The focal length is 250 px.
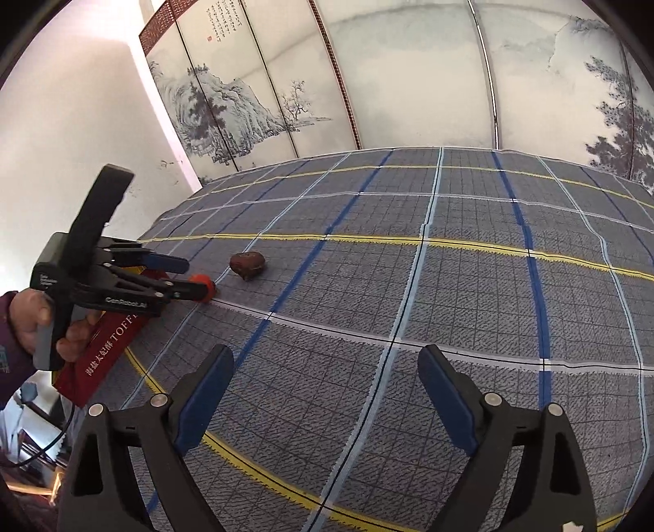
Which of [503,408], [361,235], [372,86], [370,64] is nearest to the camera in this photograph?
[503,408]

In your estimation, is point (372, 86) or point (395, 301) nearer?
point (395, 301)

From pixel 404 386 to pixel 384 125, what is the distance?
855 mm

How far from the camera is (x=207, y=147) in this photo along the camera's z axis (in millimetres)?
1413

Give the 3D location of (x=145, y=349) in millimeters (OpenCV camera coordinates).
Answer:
(-201, 79, 220)

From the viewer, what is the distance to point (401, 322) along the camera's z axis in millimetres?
167

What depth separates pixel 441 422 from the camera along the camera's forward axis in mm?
109

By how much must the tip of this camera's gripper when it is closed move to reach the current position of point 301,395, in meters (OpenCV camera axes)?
(-0.016, 0.037, 0.017)

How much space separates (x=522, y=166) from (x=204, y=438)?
531mm

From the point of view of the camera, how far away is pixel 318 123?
0.922 m

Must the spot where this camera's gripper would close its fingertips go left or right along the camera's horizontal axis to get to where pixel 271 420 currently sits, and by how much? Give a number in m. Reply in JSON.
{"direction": "left", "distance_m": 0.035}

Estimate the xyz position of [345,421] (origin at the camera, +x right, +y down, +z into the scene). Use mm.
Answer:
(11, 81, 127)

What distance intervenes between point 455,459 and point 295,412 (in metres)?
0.098

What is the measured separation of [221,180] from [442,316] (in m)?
0.800

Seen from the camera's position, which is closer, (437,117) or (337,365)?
(337,365)

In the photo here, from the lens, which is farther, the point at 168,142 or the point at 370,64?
the point at 168,142

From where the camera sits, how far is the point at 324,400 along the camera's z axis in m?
0.140

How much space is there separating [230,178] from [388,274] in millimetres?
685

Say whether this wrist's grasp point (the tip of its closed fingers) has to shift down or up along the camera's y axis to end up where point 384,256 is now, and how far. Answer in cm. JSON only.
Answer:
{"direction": "up", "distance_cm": 5.6}

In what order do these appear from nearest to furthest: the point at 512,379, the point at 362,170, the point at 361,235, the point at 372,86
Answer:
the point at 512,379
the point at 361,235
the point at 362,170
the point at 372,86

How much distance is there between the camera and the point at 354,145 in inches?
33.91

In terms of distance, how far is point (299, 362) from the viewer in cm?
16.6

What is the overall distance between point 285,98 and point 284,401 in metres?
1.243

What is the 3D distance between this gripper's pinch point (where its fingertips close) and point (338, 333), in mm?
47

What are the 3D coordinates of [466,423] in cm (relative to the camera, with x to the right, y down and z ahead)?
(4.3, 4.5, 6.0)

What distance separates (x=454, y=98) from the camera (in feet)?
1.801

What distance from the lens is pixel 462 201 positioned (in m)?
0.258
